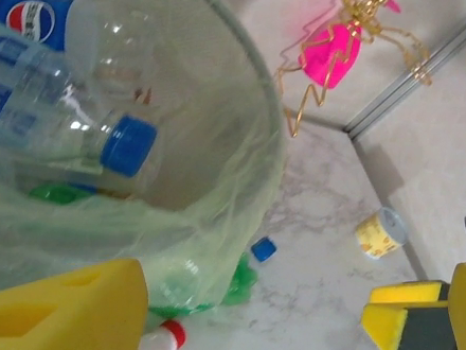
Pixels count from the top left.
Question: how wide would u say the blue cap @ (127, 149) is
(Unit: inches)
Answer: 1 in.

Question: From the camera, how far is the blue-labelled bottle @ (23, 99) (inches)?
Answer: 8 in.

